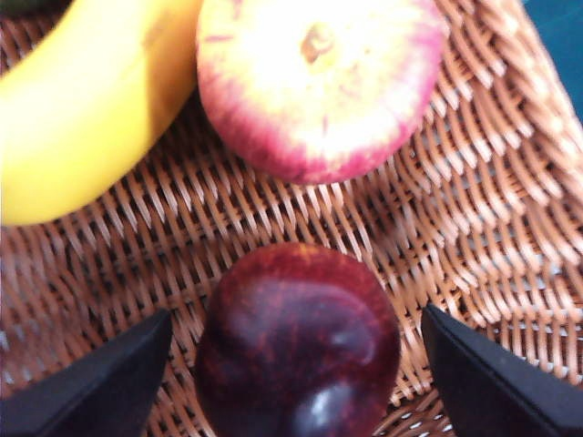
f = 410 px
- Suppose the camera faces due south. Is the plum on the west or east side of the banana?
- West
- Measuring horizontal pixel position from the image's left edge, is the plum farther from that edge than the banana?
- Yes
